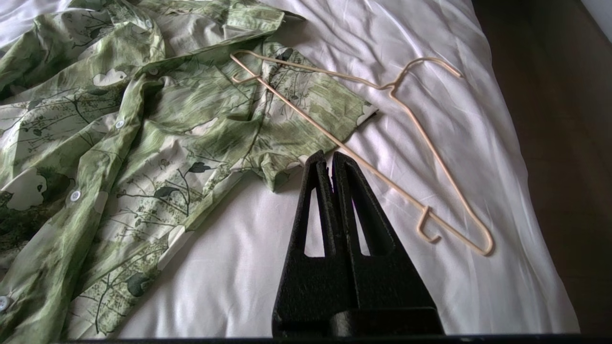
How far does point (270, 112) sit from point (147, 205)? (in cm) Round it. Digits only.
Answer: 18
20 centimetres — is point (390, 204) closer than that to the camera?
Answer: no
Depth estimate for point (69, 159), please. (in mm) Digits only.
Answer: 345
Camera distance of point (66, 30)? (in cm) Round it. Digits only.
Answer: 47
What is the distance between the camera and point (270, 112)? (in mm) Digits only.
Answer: 388
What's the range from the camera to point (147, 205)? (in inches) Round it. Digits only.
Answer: 13
